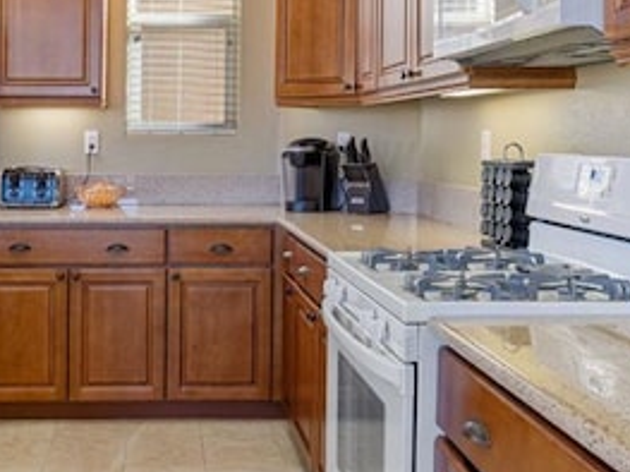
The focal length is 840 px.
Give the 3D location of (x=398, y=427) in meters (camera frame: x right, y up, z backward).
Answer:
(0.16, -0.39, -1.82)

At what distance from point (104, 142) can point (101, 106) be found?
24cm

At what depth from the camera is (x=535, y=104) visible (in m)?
2.78

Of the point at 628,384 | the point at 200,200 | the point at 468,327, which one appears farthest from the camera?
the point at 200,200

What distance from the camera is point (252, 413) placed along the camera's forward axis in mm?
3853

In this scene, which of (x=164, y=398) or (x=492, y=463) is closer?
(x=492, y=463)

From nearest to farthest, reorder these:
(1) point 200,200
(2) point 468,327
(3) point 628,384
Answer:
(3) point 628,384
(2) point 468,327
(1) point 200,200

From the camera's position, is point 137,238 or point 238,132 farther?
point 238,132

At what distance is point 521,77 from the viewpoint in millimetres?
2488

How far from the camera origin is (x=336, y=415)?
2484 mm

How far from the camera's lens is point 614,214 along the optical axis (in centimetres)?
210

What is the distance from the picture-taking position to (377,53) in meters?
3.23

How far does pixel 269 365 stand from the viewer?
3.77 metres

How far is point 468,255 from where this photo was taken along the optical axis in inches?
91.8

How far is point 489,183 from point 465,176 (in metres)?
0.64

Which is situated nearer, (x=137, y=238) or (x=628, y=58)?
(x=628, y=58)

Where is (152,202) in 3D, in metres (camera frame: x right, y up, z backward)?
(-0.83, 0.17, -4.17)

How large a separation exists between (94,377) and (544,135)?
2102 millimetres

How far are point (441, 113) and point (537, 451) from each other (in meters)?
2.44

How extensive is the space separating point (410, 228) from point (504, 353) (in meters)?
1.85

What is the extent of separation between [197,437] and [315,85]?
5.21ft

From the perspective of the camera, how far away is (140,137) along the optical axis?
163 inches

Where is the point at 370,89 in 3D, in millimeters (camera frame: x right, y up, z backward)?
(205, 579, -3330)
